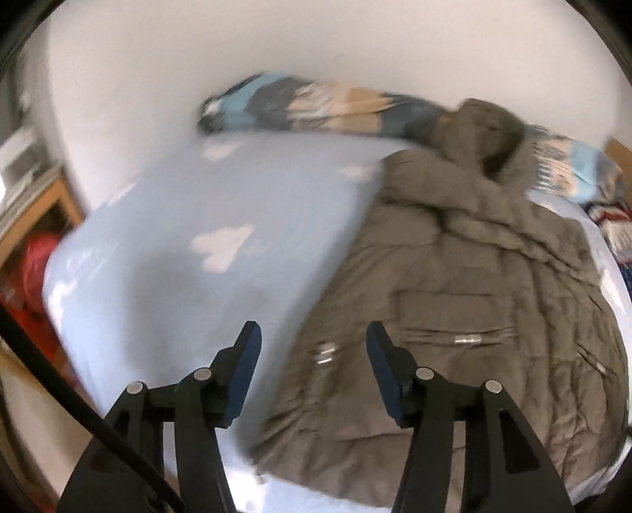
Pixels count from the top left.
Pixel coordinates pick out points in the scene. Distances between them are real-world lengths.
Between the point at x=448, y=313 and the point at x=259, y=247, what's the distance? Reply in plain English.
Going straight from the point at x=448, y=313 to the point at x=259, y=247 covers 24.3 cm.
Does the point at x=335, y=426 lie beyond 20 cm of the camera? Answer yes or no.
no
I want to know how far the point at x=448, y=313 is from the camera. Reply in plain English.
From where the picture was taken, the point at x=448, y=313 is about 20.4 cm away.
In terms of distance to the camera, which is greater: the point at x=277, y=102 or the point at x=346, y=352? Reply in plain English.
Between the point at x=277, y=102 and the point at x=346, y=352, the object deeper in the scene is the point at x=277, y=102.
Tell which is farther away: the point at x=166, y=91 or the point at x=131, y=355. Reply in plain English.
Given the point at x=166, y=91 and the point at x=131, y=355, the farther one from the lens is the point at x=166, y=91.
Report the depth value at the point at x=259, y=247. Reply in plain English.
The point at x=259, y=247 lies at roughly 32.0 cm from the camera.
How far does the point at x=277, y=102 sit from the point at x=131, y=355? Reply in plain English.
The distance separating the point at x=131, y=355 and the point at x=277, y=102 is roughly 77.6 cm.
